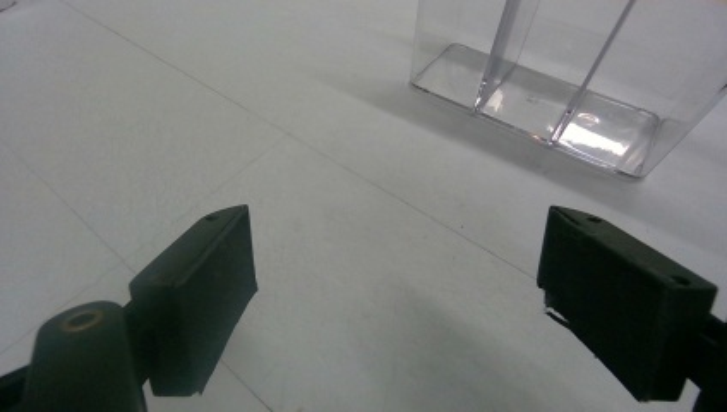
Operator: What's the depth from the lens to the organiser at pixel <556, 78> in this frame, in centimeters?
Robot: Close to 17.4 cm.
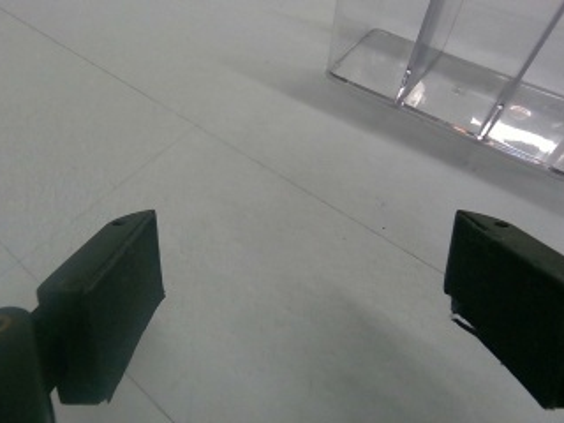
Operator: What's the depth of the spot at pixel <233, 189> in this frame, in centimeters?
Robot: Close to 16.6 cm.
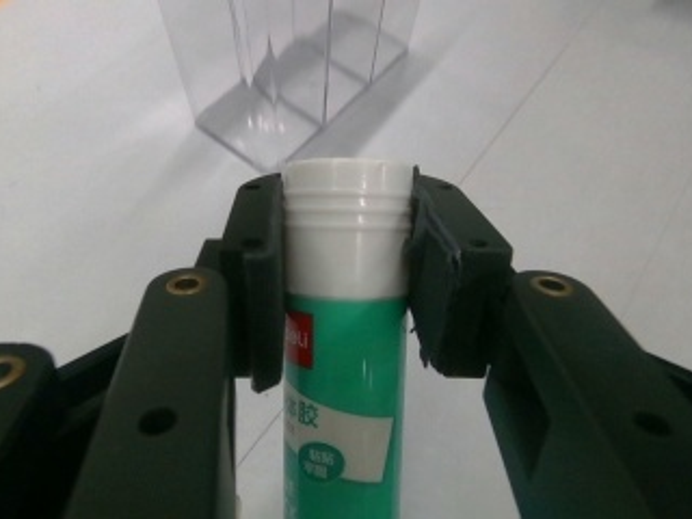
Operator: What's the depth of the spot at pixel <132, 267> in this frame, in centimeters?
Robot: Close to 20.9 cm.
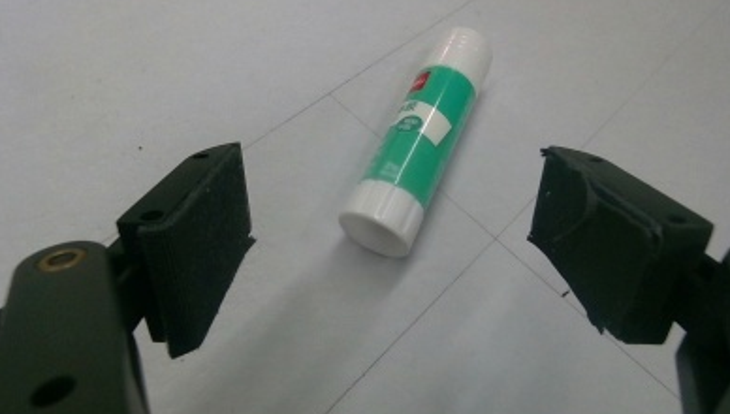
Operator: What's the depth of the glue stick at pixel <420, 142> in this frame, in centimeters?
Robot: Close to 13.7 cm.
